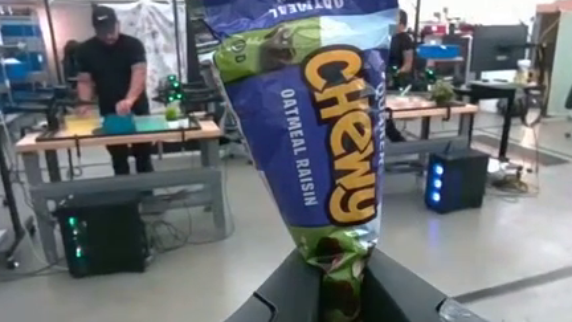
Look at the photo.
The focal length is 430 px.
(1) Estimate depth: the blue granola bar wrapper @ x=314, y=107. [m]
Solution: approximately 0.08 m
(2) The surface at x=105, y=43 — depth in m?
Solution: approximately 2.51 m
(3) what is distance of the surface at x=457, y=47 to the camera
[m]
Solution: approximately 3.92 m
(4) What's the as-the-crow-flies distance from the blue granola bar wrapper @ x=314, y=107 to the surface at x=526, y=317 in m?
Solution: approximately 2.50 m
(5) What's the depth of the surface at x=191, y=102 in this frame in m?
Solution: approximately 2.54 m
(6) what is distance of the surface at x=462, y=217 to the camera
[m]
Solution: approximately 3.21 m
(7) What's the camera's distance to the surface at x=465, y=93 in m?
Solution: approximately 3.59 m
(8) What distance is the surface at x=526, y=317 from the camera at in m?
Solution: approximately 2.09 m
